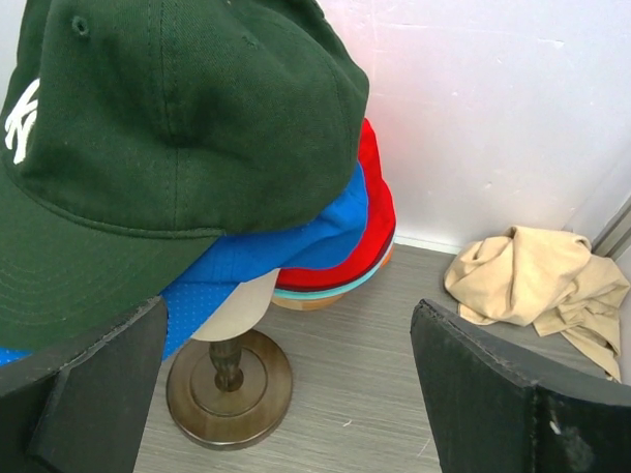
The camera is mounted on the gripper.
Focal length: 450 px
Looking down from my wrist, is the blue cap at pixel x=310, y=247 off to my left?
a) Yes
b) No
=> b
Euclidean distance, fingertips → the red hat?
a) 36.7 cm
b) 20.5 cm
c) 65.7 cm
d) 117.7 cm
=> a
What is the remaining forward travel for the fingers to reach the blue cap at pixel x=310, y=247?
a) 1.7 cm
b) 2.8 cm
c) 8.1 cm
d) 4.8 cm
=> c
